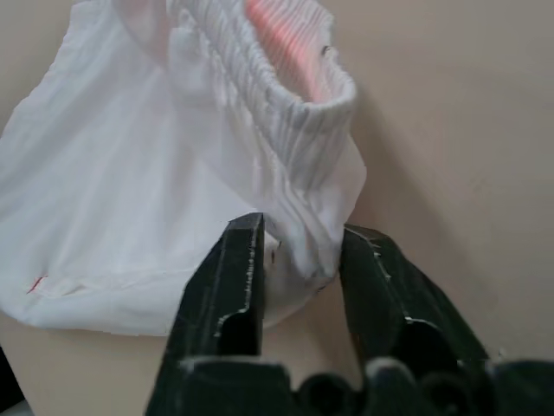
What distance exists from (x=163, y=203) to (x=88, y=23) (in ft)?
0.617

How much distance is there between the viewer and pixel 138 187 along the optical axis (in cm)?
17.2

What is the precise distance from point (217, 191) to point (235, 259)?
3.13 inches

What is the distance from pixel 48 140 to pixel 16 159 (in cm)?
3.2

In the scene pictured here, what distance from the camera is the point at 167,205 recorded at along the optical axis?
0.159m

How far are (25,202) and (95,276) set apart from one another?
93mm

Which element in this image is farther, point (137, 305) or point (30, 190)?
point (30, 190)

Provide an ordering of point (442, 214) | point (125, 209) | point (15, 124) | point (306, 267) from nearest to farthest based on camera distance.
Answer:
point (306, 267)
point (442, 214)
point (125, 209)
point (15, 124)

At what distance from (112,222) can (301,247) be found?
12.1cm

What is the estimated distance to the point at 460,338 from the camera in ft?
0.199

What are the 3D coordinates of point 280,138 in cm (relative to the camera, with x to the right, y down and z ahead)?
(0.2, -1.6, 7.7)

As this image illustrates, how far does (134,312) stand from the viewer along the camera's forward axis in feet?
0.425

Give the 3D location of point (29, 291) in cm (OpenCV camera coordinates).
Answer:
(-11.6, 4.0, 16.1)

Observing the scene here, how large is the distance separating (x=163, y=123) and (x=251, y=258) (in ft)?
0.450

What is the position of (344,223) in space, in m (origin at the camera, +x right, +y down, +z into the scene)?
(0.018, 0.004, 0.085)

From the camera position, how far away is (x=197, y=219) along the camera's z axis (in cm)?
14.8

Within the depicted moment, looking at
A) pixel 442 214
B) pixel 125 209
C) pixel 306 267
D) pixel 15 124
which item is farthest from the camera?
pixel 15 124

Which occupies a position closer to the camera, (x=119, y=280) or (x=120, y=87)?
(x=119, y=280)

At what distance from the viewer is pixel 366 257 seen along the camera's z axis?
0.074 meters

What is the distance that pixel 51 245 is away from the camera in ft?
0.571

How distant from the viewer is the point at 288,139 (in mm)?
76

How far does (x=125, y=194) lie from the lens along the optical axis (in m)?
0.173

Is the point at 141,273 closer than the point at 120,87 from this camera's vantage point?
Yes
